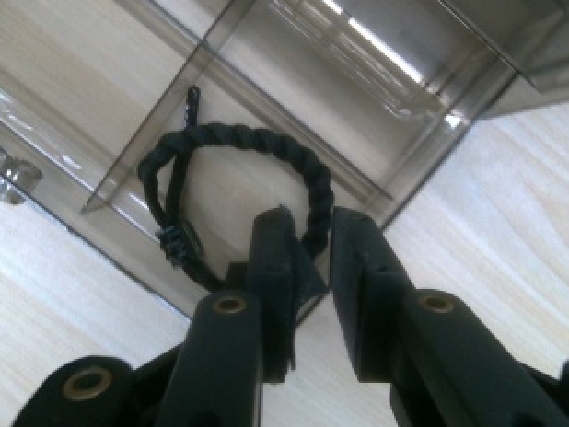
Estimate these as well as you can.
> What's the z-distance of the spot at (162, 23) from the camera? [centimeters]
The spot at (162, 23) lies at roughly 13.2 cm from the camera.
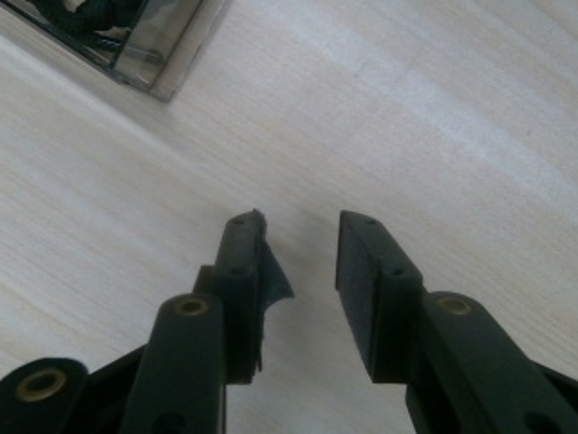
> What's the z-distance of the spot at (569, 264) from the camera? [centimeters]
The spot at (569, 264) lies at roughly 13.3 cm from the camera.
